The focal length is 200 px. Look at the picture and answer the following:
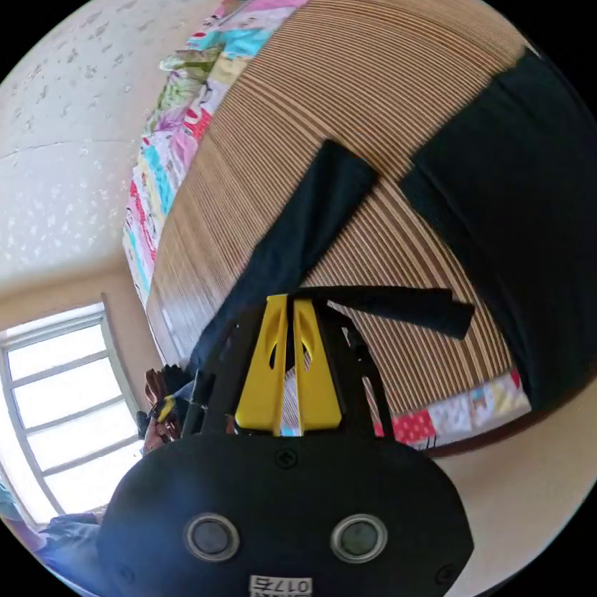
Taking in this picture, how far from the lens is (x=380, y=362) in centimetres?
27.3

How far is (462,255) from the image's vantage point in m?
0.180

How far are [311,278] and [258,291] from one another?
127mm

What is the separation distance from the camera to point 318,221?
0.951 ft

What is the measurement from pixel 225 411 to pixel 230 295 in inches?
17.27

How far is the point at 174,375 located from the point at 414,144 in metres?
1.096

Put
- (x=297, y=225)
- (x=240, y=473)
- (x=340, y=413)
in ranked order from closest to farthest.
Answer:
(x=240, y=473) → (x=340, y=413) → (x=297, y=225)

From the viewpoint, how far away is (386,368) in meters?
0.270

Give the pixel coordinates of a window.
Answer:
(56, 411)

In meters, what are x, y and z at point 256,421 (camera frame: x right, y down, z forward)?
(-0.013, 0.040, 0.057)

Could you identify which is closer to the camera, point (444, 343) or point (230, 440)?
point (230, 440)

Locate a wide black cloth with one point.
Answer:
[530, 238]

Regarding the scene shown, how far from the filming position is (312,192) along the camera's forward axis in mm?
278

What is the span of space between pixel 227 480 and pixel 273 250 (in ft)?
1.141

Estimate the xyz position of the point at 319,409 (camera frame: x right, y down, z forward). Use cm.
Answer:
(0.8, 3.8, 6.3)

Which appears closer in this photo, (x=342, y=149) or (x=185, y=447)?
(x=185, y=447)

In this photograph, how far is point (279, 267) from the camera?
0.354m

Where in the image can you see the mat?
(372, 59)

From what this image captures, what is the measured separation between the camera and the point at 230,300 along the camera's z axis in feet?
1.556

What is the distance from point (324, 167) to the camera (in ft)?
0.850
